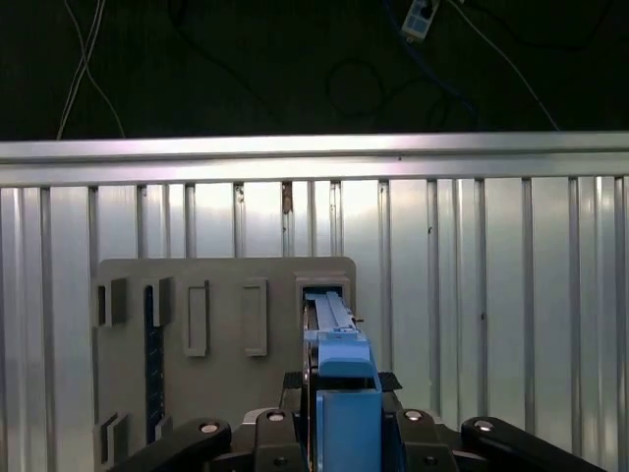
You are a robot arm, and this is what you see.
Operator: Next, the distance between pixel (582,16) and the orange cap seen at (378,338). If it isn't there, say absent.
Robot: absent
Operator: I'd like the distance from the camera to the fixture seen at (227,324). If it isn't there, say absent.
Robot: Somewhere near 310 millimetres.
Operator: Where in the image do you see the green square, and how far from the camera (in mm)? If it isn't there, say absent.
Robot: absent
